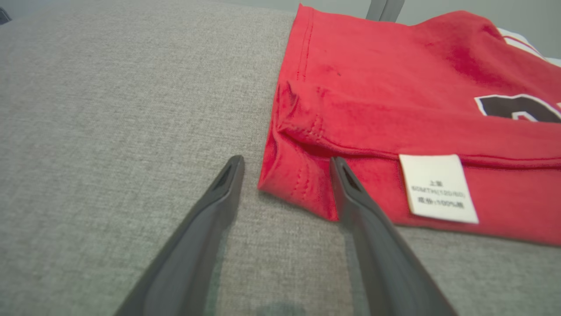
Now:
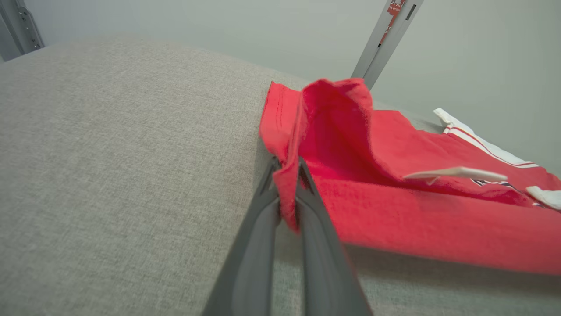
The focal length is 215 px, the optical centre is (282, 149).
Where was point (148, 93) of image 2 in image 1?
[94, 56]
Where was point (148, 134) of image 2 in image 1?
[86, 110]
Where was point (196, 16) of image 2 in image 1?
out of view
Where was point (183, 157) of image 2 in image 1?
[135, 136]
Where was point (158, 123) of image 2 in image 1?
[102, 93]
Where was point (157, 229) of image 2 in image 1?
[88, 260]
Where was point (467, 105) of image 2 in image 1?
[516, 28]
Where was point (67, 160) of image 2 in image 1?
out of view
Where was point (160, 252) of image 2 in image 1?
[92, 300]
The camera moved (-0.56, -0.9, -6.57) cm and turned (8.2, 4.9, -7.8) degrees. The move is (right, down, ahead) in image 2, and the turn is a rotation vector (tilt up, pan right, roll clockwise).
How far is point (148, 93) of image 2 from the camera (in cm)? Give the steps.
In image 1: (94, 56)
Lens distortion: too large to triangulate
Depth by eye ≈ 21.1 cm
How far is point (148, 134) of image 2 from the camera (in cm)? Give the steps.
In image 1: (86, 110)
Lens distortion: too large to triangulate
Depth by eye ≈ 17.4 cm
